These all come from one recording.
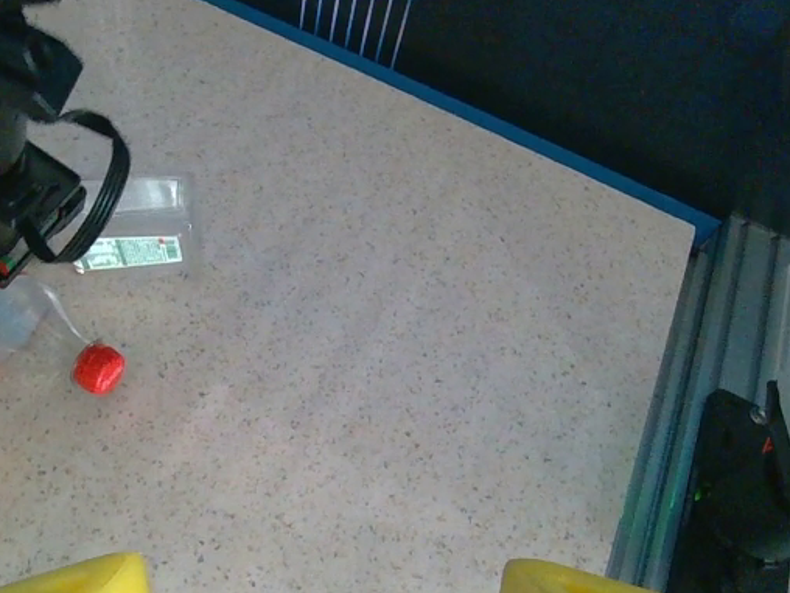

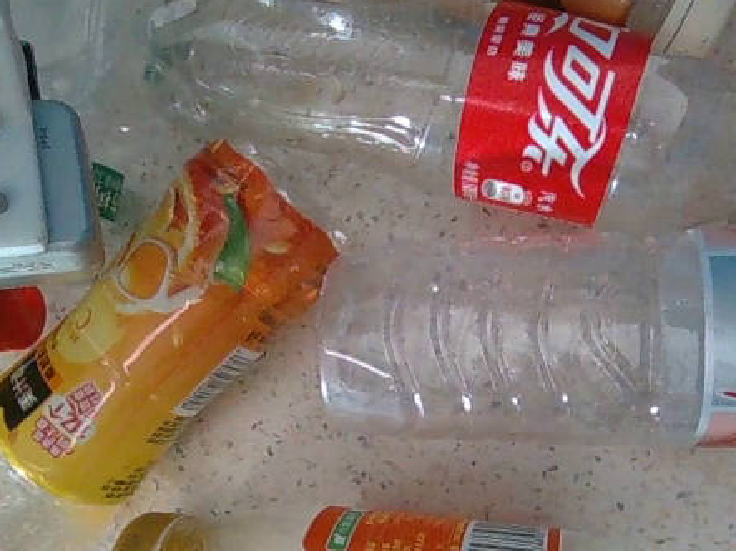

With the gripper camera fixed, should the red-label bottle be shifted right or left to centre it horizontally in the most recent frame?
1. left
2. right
1.
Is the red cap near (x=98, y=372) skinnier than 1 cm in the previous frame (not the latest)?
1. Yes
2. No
2.
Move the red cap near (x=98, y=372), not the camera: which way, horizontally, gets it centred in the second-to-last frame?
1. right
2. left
1.
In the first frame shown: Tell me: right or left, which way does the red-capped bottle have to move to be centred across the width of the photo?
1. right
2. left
1.
